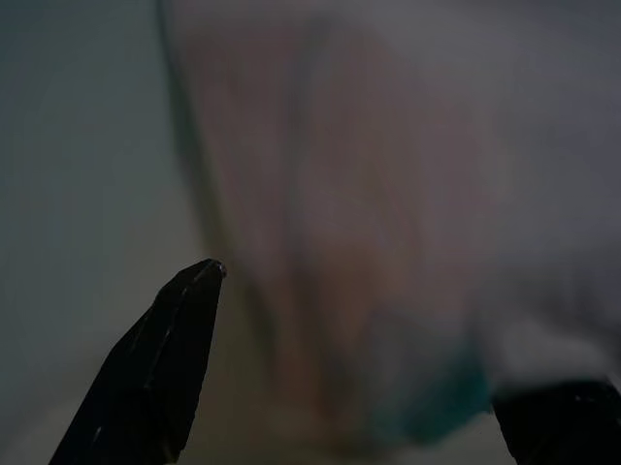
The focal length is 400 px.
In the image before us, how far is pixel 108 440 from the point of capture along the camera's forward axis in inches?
2.50

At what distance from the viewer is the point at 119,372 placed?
70 millimetres

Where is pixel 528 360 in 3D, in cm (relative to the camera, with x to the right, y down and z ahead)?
(4.2, 2.5, 7.6)

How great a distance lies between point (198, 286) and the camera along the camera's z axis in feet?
0.302

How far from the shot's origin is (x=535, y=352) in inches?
3.09

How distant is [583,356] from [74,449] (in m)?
0.094

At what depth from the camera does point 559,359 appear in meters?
0.075

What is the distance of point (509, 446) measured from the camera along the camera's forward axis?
0.088 meters

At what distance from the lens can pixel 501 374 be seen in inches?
2.97

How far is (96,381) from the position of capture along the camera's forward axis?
70 mm

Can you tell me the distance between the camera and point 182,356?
0.081 meters

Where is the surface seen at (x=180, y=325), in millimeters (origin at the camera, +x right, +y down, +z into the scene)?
(-27, 19, 81)

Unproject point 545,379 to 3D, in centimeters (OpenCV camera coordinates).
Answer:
(4.2, 2.7, 7.2)

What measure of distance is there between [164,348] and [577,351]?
0.262 feet
